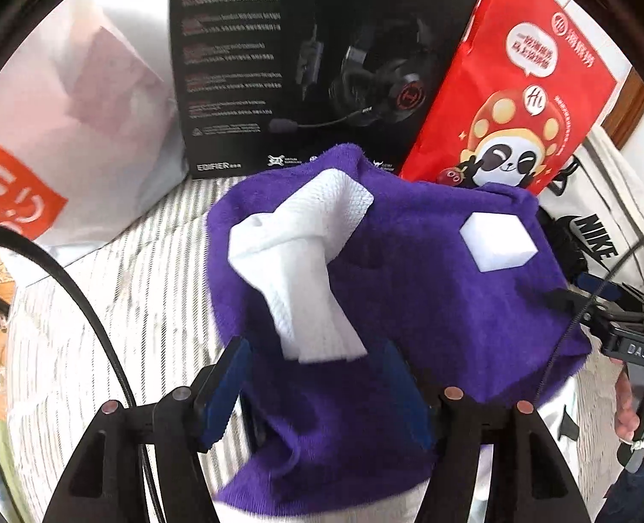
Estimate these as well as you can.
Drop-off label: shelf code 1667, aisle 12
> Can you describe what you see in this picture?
A purple cloth lies on a striped fabric surface with a crumpled white piece and a small white block on top, surrounded by a black headset box, a red panda package and bags, with black gripper jaws in the foreground.
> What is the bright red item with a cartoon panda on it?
It looks like a red bag or package printed with a cartoon panda wearing a mushroom-like cap.
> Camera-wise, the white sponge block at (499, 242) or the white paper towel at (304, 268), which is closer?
the white paper towel
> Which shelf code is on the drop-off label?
The shelf code on the label is 1667.
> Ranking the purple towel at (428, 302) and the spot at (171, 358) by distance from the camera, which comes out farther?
the purple towel at (428, 302)
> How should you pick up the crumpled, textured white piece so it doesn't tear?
Pinch a thick fold gently and lift slowly.
